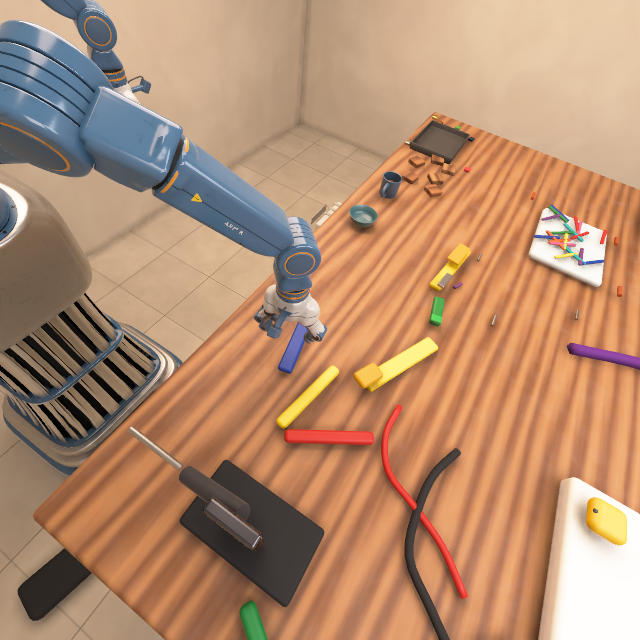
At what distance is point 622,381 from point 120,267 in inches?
83.03

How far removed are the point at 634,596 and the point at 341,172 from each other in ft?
8.499

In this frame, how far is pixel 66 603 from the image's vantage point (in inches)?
40.91

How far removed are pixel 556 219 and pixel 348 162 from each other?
184.4 centimetres

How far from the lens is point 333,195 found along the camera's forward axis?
94.30 inches

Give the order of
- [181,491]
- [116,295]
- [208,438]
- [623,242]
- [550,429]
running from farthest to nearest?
[116,295]
[623,242]
[550,429]
[208,438]
[181,491]

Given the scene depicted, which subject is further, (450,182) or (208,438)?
(450,182)

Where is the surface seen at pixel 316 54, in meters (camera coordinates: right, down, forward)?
(-0.026, -1.963, 2.491)

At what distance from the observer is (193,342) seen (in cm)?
160.1

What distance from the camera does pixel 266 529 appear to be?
0.565 meters

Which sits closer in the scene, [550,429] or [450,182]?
[550,429]

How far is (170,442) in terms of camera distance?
2.095 ft

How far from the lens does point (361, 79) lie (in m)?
2.446

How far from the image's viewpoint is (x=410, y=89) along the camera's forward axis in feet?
7.633

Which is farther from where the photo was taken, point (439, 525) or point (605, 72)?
point (605, 72)

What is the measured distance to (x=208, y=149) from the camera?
218.8cm

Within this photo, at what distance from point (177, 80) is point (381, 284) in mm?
1694

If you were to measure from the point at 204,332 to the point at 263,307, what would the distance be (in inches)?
43.01

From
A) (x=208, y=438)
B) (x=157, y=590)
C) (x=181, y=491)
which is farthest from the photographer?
(x=208, y=438)

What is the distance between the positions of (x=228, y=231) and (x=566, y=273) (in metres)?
1.070

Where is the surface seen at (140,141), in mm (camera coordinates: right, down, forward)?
(-174, -173, 327)

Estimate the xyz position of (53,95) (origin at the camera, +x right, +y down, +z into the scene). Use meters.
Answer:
(-0.226, -0.190, 0.286)

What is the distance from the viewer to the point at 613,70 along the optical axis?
5.839 feet
